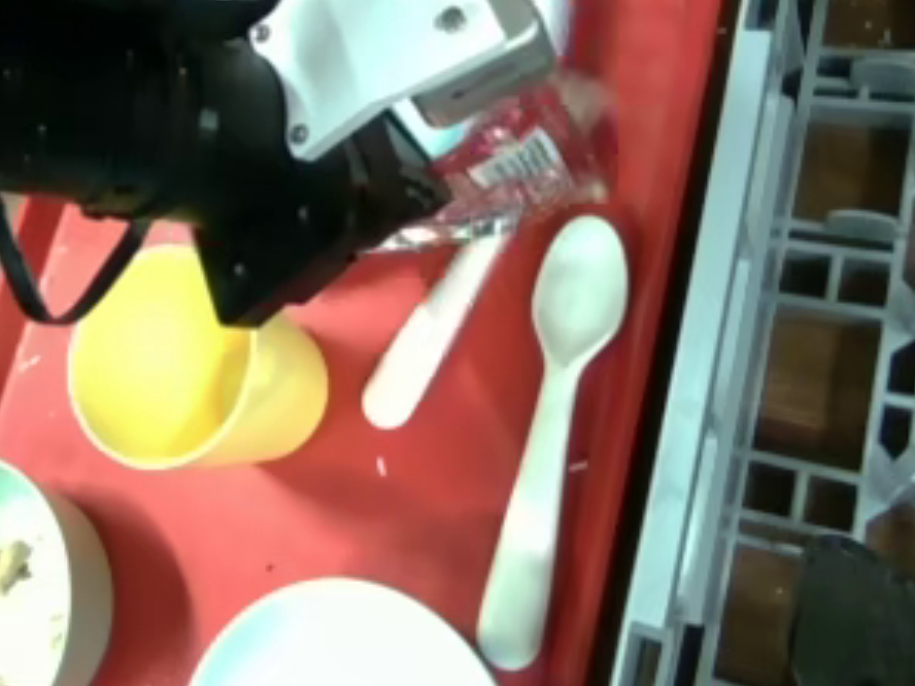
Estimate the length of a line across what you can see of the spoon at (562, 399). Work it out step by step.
Physical size ≈ 15.8 cm
Edge pixels: (516, 668), (594, 217)
Size in the image = sqrt((594 - 516)^2 + (668 - 217)^2) = 458 px
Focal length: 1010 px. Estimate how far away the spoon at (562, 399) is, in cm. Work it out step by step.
Depth = focal length * physical size / size in the image = 1010 * 15.8 / 458 = 34.8 cm
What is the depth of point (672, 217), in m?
0.352
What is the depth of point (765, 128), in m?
0.276
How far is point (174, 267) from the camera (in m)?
0.357
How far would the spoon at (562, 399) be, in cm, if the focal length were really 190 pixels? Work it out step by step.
Depth = focal length * physical size / size in the image = 190 * 15.8 / 458 = 6.6 cm
